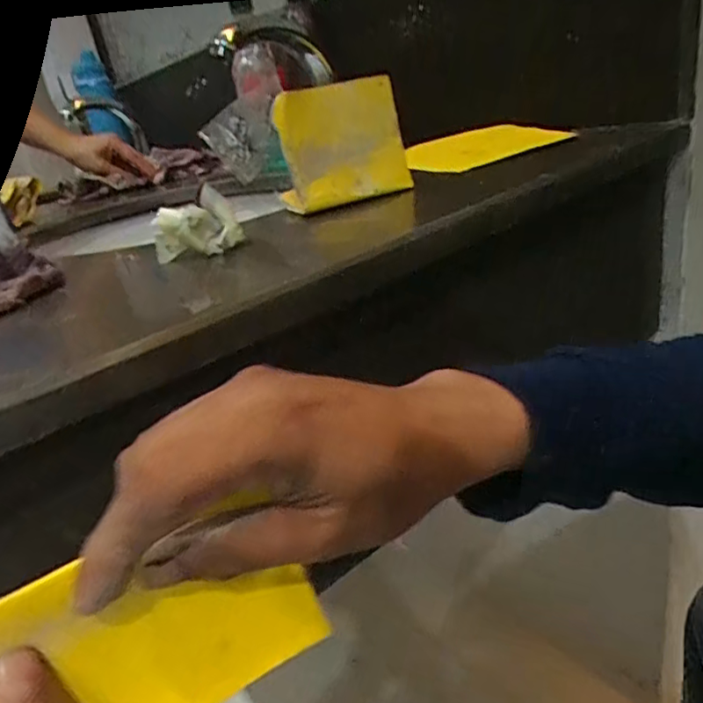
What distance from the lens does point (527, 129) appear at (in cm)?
51.8

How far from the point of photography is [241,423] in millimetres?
180

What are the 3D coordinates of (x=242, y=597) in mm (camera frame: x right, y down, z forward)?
(-42, 95, 218)

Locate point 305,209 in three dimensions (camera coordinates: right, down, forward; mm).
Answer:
(-33, -100, 398)

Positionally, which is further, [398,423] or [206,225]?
[206,225]

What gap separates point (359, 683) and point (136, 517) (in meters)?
0.98

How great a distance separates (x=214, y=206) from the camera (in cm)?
33.5

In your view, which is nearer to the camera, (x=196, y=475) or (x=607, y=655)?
(x=196, y=475)

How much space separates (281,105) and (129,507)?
0.29 metres

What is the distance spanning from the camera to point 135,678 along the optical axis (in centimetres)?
20.0

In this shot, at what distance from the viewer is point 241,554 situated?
0.633 feet

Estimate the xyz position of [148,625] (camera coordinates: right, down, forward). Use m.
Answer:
(-0.073, 0.098, 0.202)

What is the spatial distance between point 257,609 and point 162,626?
35mm

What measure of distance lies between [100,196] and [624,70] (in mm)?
767

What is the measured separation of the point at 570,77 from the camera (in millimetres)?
391

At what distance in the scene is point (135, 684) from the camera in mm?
200

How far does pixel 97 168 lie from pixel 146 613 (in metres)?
0.88

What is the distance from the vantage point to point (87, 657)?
19.3cm

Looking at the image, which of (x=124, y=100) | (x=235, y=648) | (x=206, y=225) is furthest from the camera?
(x=124, y=100)

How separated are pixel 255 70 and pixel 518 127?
384 millimetres

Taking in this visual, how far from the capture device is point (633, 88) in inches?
19.71

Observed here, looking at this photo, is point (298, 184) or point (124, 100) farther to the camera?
point (124, 100)

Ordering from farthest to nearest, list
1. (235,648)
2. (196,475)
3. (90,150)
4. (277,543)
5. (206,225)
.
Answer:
(90,150) → (206,225) → (235,648) → (277,543) → (196,475)
